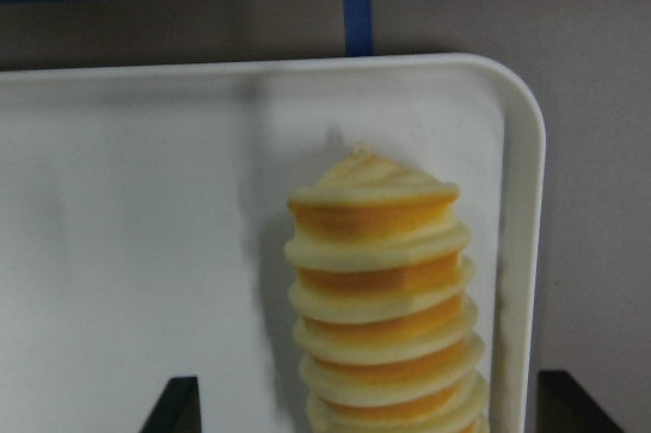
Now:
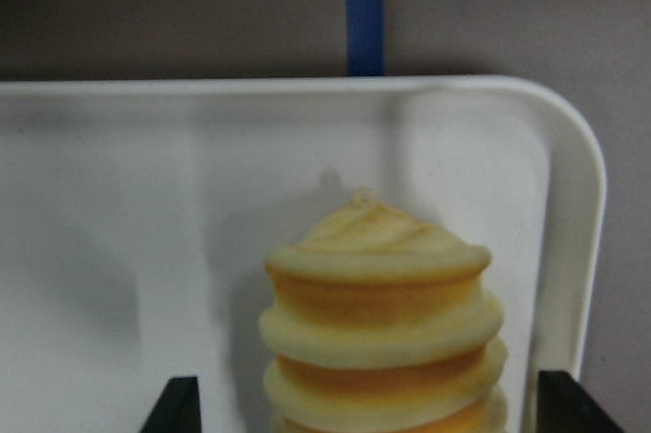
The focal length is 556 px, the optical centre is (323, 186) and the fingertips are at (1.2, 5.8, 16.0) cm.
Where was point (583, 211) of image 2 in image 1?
[530, 159]
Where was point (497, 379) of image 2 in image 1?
[467, 286]
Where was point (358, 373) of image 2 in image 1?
[361, 274]
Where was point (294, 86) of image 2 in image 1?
[307, 65]
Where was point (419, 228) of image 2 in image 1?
[404, 170]
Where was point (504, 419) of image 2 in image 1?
[475, 321]
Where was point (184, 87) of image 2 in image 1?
[225, 68]
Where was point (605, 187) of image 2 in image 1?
[545, 139]
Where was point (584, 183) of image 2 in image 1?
[530, 137]
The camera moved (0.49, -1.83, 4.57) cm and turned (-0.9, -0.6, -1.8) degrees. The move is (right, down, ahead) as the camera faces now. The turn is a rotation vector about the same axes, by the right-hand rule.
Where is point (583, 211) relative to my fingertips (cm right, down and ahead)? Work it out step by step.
In image 1: (530, 159)
Lens distortion: small
Without the rotation = (530, 159) rotated by (0.9, 0.6, 1.8) degrees = (538, 157)
Shift in y = 157 - 211 = -54 px
Pixels from centre = 157 - 186 = -29 px
Depth = (focal length × move down - pixels from centre × move ahead) / shift = (556 × (-1.83) - (-29) × 4.57) / (-54) = (-1017.48 - (-132.53)) / (-54) = -884.95 / (-54) = 16.4 cm
Right of the camera = (x - centre x) × depth / focal length = (583 - 323) × 16.4 / 556 = 7.7 cm
Down from the camera = (y - centre y) × depth / focal length = (211 - 186) × 16.4 / 556 = 0.7 cm
Offset = (right, down, depth) - fingertips = (7.7, 0.7, 16.4) - (1.2, 5.8, 16.0) = (6.5, -5.1, 0.4) cm
Would the fingertips close on that exact spot? no
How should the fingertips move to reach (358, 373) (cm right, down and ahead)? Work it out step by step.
In image 1: (361, 274)
Lens distortion: small
Without the rotation = (361, 274) rotated by (0.9, 0.6, 1.8) degrees = (364, 266)
Shift in y = 266 - 373 = -107 px
Pixels from centre = 266 - 186 = 80 px
Depth = (focal length × move down - pixels from centre × move ahead) / shift = (556 × (-1.83) - 80 × 4.57) / (-107) = (-1017.48 - 365.6) / (-107) = -1383.08 / (-107) = 12.9 cm
Right of the camera = (x - centre x) × depth / focal length = (358 - 323) × 12.9 / 556 = 0.8 cm
Down from the camera = (y - centre y) × depth / focal length = (373 - 186) × 12.9 / 556 = 4.3 cm
Offset = (right, down, depth) - fingertips = (0.8, 4.3, 12.9) - (1.2, 5.8, 16.0) = (-0.4, -1.5, -3.1) cm
Would the fingertips close on that exact spot? maybe
